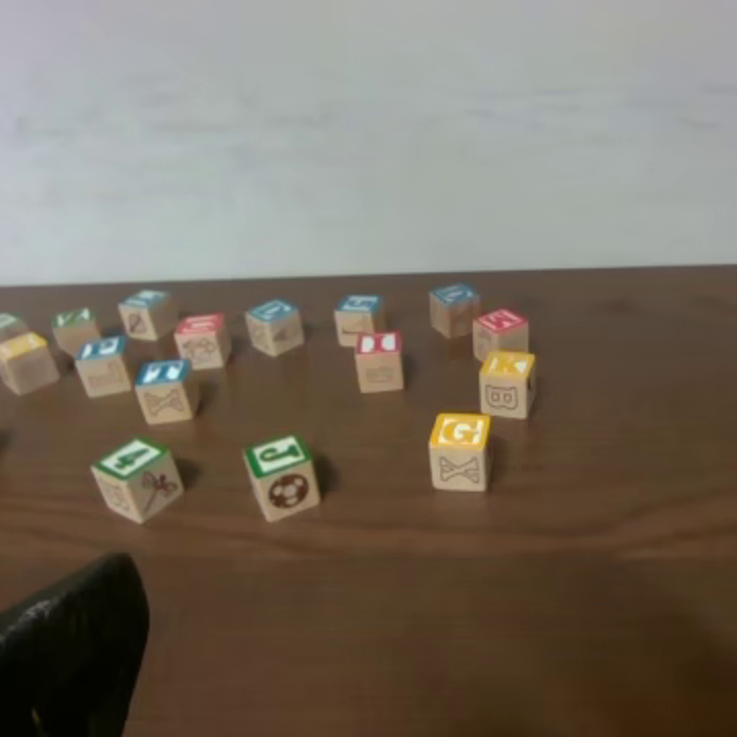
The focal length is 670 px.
<question>How far off are the gripper fingertips from the green block at pixel (138, 453)? In meters, please. Just the number.</question>
<answer>0.32</answer>
